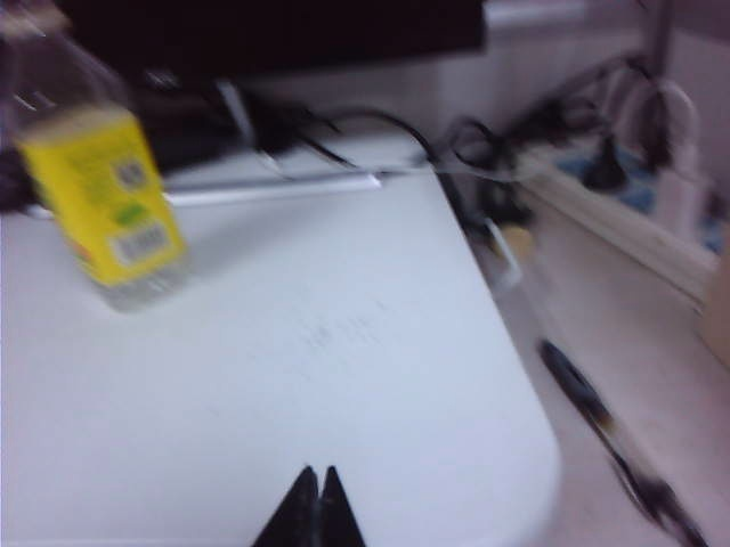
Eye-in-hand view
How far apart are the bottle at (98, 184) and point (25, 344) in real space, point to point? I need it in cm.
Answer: 10.3 cm
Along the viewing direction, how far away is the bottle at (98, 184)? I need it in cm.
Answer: 28.1 cm
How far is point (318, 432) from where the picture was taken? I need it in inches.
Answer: 8.8 in
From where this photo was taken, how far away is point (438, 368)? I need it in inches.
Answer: 9.7 in
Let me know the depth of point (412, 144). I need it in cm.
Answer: 51.4 cm
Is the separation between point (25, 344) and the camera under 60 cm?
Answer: yes
